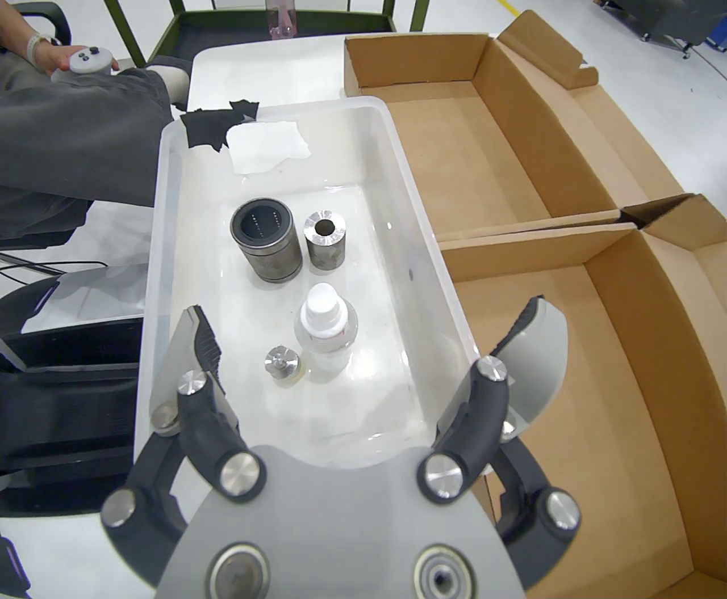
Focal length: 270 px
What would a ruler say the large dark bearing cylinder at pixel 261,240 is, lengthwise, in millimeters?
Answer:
80
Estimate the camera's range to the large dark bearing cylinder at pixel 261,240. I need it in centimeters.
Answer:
21.9
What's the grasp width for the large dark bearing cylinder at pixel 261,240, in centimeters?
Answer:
4.8
